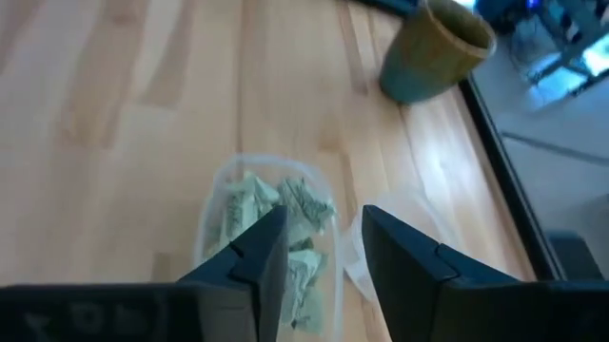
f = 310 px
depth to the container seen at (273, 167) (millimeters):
274
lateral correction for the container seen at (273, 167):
left
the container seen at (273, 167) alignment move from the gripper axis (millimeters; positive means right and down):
-37, 39
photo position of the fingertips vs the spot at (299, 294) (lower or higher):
higher
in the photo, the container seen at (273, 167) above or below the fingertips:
above
